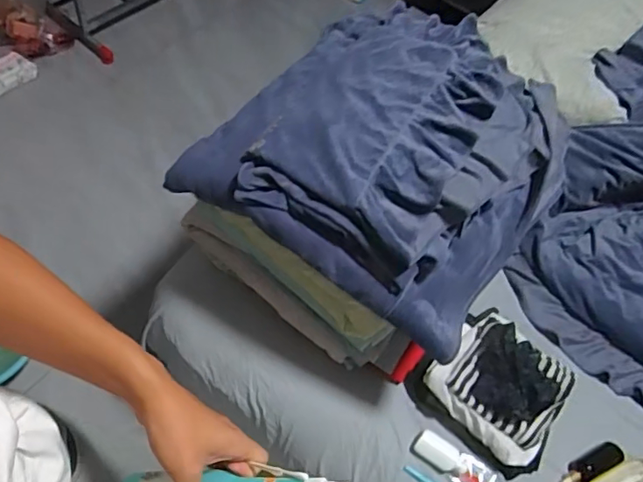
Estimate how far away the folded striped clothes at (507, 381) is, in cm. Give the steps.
Edge pixels: (426, 367), (539, 462)
Real size: about 27.0 cm
Apparent size = sqrt((539 - 426)^2 + (462 - 367)^2) = 148 px
Focal length: about 520 px
Depth = focal length * real size / apparent size = 520 * 27.0 / 148 = 94.9 cm
